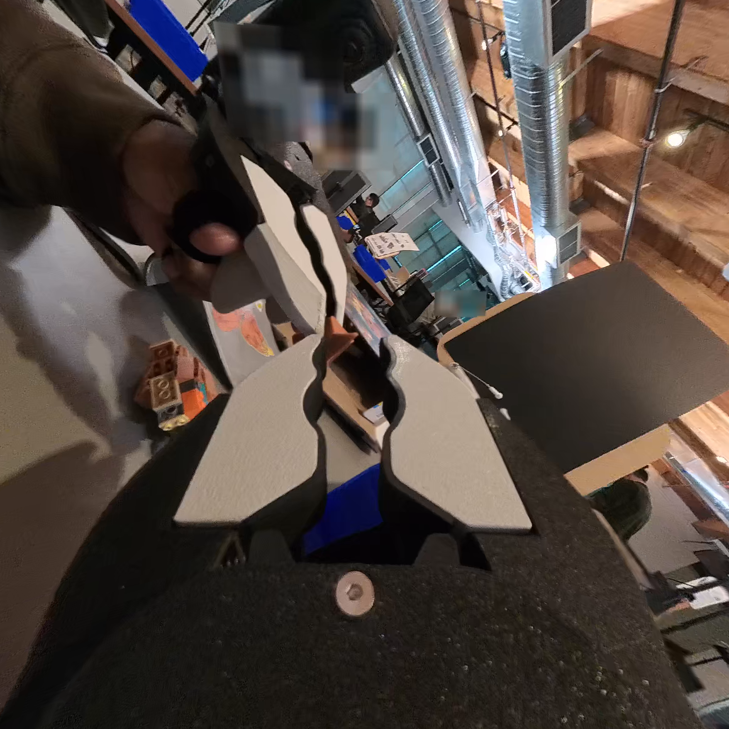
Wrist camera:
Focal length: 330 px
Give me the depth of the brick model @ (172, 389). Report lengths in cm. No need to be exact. Around 21 cm.
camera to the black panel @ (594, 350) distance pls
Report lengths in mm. Around 595 mm.
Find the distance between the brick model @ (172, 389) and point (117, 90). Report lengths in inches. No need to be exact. Around 7 in.
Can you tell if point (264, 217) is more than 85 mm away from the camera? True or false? True.
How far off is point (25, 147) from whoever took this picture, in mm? Around 179 mm.
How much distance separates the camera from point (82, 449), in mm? Around 179 mm.
